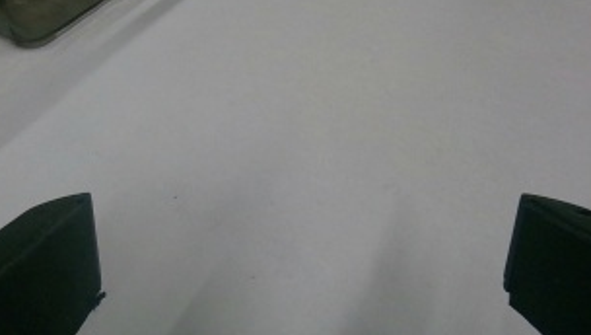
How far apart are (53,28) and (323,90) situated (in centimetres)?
12.6

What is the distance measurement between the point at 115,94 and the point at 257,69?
63mm

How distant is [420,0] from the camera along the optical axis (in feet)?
0.82

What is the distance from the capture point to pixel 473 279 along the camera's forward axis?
0.472ft

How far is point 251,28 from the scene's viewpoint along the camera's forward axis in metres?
0.21

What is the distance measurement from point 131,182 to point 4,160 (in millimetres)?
48

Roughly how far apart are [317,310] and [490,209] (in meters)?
0.08

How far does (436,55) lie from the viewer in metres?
0.22

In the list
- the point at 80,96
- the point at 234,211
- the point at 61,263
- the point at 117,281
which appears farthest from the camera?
the point at 80,96

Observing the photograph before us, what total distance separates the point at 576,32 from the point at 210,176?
223 mm

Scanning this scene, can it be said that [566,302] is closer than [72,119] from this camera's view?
Yes

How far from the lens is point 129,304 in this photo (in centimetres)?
12.2

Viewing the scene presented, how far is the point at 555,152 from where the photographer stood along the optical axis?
0.19 m

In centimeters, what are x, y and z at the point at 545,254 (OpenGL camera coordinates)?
(4.3, -1.5, -7.6)

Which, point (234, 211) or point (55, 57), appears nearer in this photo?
point (234, 211)

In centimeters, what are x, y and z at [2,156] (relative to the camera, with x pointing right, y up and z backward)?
(-10.8, 0.4, -14.7)

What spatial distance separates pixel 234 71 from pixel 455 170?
0.340ft

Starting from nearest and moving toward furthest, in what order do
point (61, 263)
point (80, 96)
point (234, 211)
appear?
1. point (61, 263)
2. point (234, 211)
3. point (80, 96)

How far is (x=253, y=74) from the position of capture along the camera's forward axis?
0.628ft

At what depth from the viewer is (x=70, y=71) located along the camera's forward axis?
0.18 metres

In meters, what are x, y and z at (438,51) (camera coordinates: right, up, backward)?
(0.072, 0.058, -0.220)

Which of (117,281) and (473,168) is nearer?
(117,281)

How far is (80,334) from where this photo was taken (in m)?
0.11
